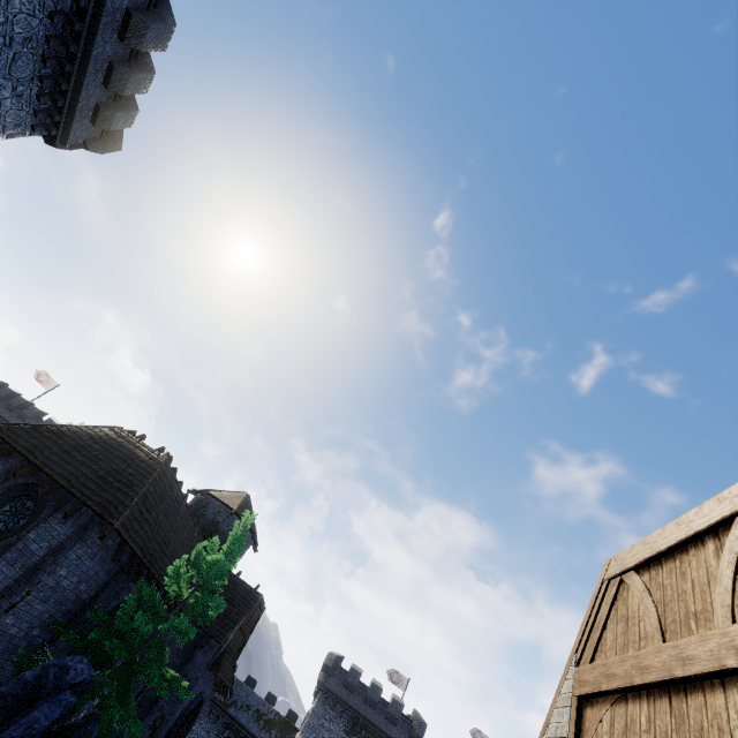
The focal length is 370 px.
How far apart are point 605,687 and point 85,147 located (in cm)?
2735

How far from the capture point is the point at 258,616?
24828 mm

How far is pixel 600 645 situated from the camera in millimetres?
5688

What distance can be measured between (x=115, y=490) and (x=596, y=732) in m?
14.9

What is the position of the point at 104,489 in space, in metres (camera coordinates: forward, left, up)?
(13.28, 9.53, -4.34)

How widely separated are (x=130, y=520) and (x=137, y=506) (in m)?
0.59

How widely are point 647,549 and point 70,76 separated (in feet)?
77.4

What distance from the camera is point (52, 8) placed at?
12.4m

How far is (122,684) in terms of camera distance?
11.8 meters

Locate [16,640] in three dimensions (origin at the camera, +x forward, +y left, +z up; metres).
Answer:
(11.24, 10.73, -8.27)

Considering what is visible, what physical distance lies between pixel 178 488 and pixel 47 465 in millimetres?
5611

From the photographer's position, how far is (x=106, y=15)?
13.2 m

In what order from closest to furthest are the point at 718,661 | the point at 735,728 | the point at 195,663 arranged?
1. the point at 735,728
2. the point at 718,661
3. the point at 195,663

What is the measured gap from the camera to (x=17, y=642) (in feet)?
37.2

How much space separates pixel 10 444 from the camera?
13445mm

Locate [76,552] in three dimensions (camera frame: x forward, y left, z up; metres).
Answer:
(11.87, 9.40, -5.92)

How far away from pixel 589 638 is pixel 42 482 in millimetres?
16923

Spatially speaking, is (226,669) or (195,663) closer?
(195,663)

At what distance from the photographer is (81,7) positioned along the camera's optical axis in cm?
1273

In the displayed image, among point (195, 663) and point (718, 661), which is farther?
point (195, 663)

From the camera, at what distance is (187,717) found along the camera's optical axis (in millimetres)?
20922

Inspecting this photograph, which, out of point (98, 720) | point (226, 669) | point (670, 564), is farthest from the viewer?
point (226, 669)

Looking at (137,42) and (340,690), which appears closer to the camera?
(137,42)
